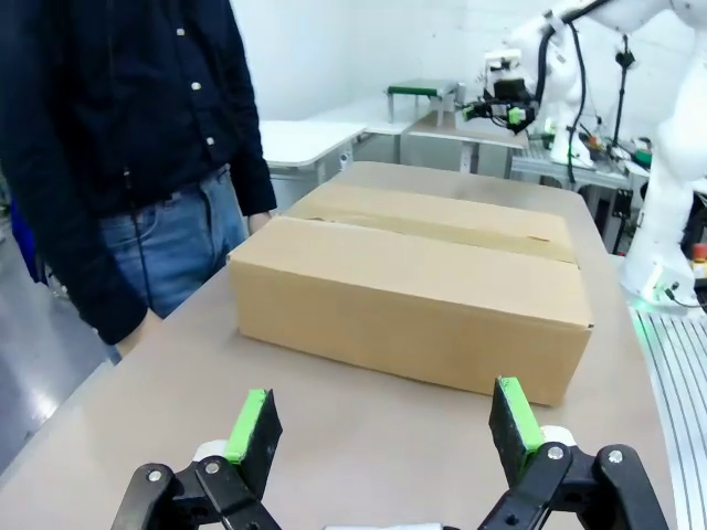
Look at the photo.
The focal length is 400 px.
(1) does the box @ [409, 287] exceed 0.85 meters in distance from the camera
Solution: No.
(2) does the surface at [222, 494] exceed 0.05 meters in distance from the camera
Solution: Yes.
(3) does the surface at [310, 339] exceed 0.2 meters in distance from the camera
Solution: Yes.
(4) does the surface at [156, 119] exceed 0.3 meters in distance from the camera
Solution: Yes.
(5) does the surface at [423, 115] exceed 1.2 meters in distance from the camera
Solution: Yes.
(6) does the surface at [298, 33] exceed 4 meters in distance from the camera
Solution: No.
